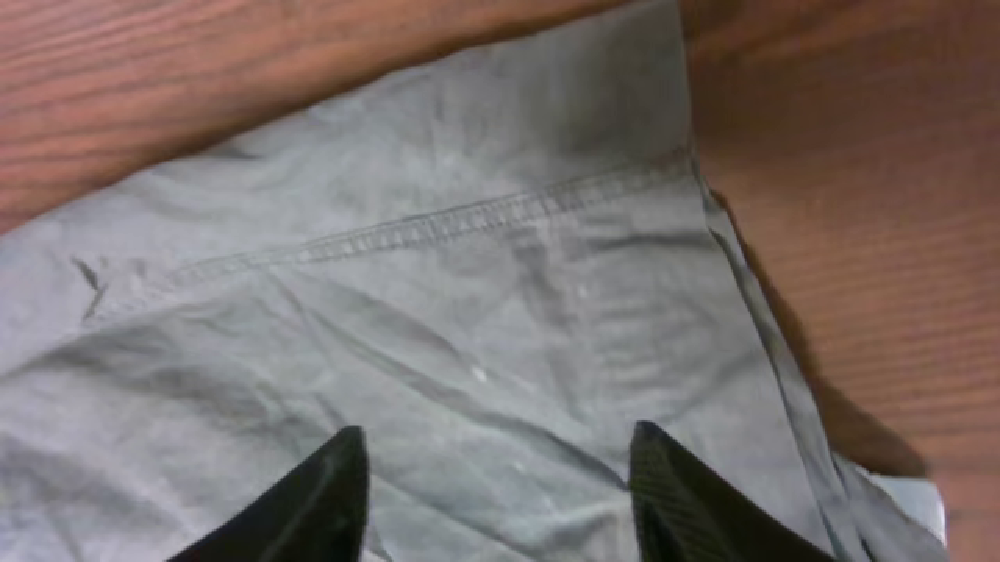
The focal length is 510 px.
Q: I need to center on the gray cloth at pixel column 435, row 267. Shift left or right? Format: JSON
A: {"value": "left"}
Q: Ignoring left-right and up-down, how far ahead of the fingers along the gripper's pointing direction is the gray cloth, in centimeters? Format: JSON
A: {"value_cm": 13.0}
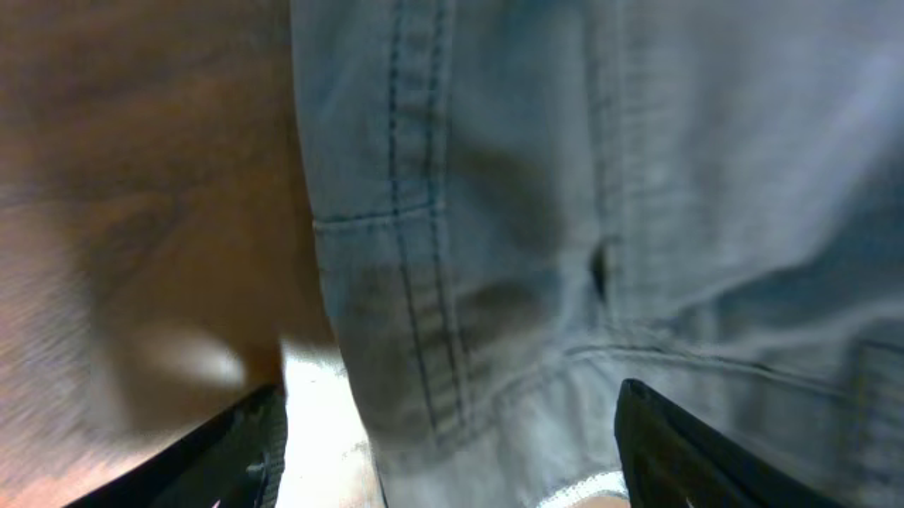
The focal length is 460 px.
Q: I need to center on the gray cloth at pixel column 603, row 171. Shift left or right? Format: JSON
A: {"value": "right"}
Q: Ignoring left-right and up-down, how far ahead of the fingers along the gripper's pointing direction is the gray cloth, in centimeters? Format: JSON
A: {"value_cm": 3.8}
